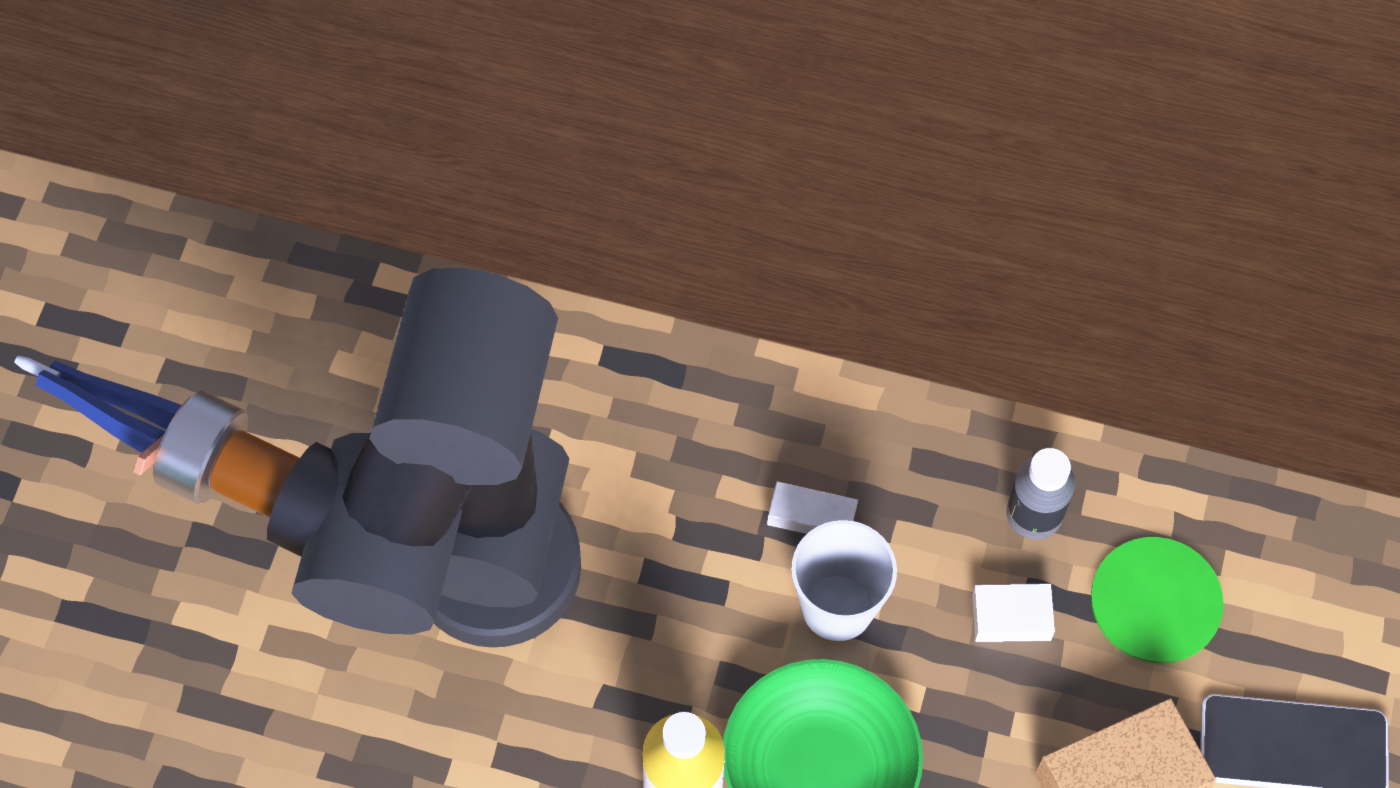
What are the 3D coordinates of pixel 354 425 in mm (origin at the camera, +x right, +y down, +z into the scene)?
(-279, 25, 2126)

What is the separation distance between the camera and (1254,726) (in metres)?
2.023

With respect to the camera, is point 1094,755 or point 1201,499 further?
point 1201,499

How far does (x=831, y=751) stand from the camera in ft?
6.612

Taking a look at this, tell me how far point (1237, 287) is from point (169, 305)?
50.01 inches

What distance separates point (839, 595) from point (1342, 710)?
39.6cm

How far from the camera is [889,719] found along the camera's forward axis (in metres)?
2.010

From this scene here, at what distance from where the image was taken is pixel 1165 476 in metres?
2.116

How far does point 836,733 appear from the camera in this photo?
6.631 feet

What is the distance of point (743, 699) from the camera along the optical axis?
1997 millimetres

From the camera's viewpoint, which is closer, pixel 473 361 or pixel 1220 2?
pixel 473 361

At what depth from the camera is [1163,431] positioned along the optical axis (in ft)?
9.314

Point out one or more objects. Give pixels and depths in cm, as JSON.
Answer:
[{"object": "box", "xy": [807, 508], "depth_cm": 207.9}, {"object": "coaster", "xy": [1157, 600], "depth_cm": 206.8}]

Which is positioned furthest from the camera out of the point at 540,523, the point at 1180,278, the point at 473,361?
the point at 1180,278

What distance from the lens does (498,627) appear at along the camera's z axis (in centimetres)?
202.0

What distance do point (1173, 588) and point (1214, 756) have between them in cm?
13.9

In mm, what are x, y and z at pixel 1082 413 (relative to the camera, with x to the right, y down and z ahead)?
(413, 21, 2846)

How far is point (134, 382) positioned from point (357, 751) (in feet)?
1.201
